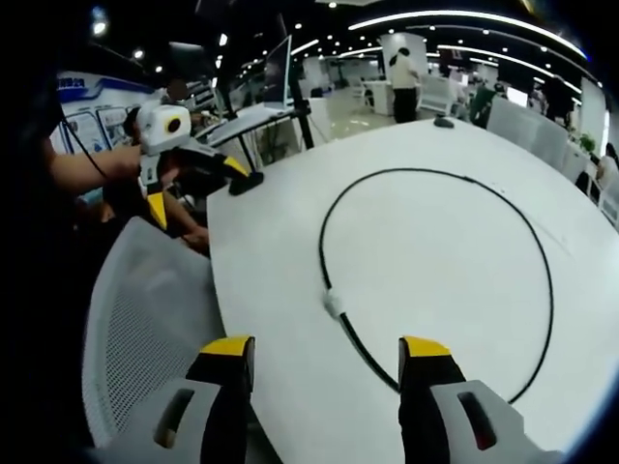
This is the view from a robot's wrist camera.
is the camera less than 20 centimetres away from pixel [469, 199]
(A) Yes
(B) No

(B)

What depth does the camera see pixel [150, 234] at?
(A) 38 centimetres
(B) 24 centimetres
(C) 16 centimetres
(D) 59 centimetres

(B)

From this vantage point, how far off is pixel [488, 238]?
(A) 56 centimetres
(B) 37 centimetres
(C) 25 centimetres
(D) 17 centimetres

(C)

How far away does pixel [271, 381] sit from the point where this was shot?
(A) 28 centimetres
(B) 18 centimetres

(B)

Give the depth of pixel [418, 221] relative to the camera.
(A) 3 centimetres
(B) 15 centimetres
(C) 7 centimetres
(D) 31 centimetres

(D)

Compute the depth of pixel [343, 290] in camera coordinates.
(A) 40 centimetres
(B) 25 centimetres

(B)

